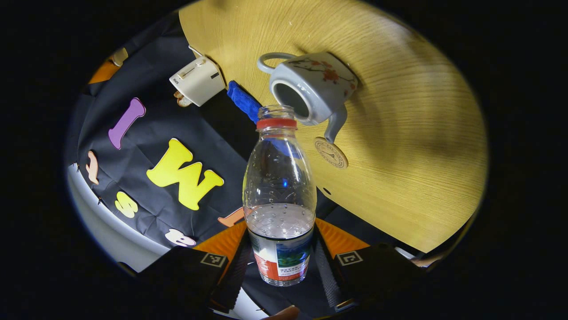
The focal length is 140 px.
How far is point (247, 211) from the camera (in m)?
0.10
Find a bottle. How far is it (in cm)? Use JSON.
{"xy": [278, 186], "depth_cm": 9.2}
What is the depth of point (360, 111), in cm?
13.2
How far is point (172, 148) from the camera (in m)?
0.51
